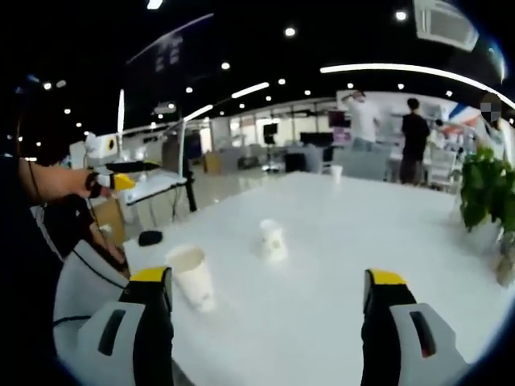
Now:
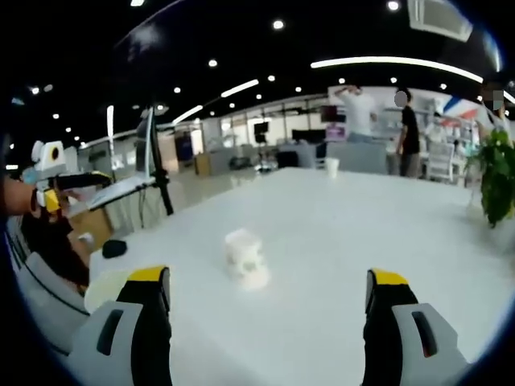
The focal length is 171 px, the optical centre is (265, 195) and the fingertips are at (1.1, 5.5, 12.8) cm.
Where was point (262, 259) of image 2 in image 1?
[277, 254]
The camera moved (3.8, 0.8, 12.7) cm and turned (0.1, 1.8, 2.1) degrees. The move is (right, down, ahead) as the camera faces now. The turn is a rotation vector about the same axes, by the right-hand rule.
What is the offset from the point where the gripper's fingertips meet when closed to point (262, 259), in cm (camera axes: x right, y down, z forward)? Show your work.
Match in image 1: (277, 254)
Lens distortion: too large to triangulate
Estimated depth ~ 25.1 cm
Right of the camera ~ -0.5 cm
Down from the camera ~ 10.0 cm
Offset = (right, down, depth) - fingertips = (-0.5, 10.0, 25.1) - (1.1, 5.5, 12.8) = (-1.6, 4.5, 12.3) cm
Between the fingers? no
